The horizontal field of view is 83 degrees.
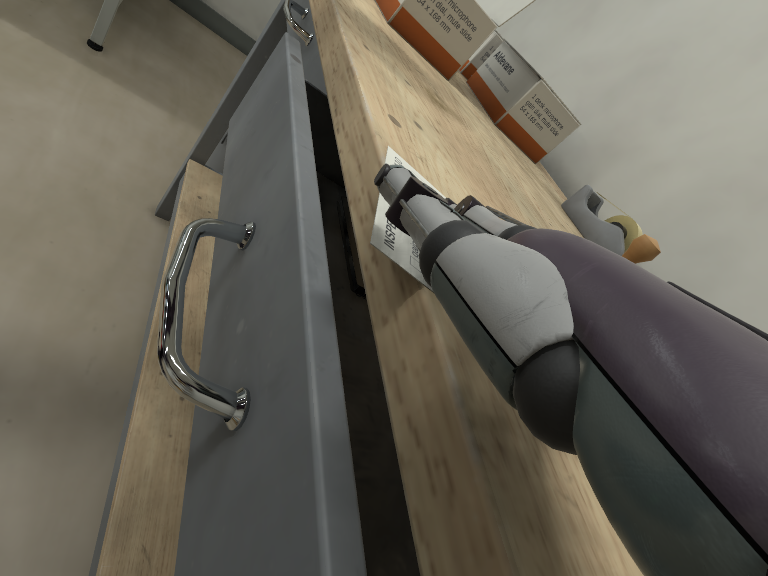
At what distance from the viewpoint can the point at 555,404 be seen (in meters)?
0.078

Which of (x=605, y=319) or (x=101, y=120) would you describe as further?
(x=101, y=120)

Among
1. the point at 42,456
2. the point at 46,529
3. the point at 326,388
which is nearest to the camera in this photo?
the point at 326,388

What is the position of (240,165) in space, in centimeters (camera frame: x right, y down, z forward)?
(-12.6, -10.7, 38.0)

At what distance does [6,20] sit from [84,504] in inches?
61.37

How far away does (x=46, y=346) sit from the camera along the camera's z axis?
3.007 ft

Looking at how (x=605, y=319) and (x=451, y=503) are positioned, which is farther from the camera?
(x=451, y=503)

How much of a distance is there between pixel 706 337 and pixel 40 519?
101.6cm

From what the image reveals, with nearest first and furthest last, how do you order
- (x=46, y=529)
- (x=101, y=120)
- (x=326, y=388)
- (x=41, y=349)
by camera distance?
(x=326, y=388), (x=46, y=529), (x=41, y=349), (x=101, y=120)

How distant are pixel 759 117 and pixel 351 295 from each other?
30.87 inches

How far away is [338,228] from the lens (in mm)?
498

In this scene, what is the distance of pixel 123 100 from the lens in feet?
5.141

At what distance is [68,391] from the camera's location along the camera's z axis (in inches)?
35.21

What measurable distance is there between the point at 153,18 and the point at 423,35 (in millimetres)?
2035

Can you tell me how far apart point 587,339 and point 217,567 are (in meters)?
0.179

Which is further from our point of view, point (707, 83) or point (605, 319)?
point (707, 83)

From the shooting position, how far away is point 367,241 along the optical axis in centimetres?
24.4

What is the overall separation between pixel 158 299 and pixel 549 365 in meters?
0.939

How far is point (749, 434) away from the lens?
5.2cm

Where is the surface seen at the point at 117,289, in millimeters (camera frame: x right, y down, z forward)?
(-679, 4, 1106)

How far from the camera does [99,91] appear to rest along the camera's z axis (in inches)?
59.39

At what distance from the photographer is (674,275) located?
2.437 feet

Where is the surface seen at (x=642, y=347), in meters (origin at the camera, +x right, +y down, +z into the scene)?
(0.040, 0.009, 0.068)
